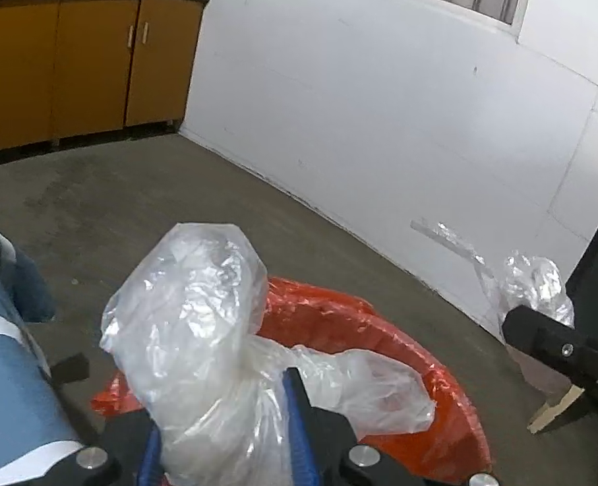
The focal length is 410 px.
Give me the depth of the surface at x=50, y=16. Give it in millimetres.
1204mm

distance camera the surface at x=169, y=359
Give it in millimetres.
95mm

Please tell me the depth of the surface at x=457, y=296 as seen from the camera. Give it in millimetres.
1424mm

